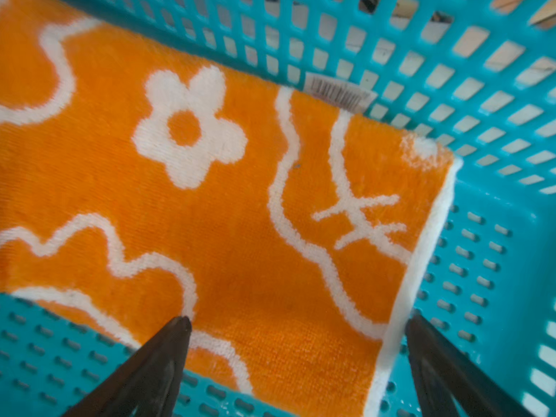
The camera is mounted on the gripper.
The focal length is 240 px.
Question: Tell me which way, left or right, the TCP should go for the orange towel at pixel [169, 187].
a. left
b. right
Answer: a. left

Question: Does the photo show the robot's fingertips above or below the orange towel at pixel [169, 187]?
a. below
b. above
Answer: a. below

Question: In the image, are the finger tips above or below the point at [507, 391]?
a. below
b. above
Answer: b. above

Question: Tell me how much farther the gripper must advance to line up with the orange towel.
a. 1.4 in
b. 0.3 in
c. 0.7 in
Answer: a. 1.4 in

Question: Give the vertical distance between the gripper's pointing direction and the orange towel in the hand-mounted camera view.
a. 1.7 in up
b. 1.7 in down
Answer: a. 1.7 in up

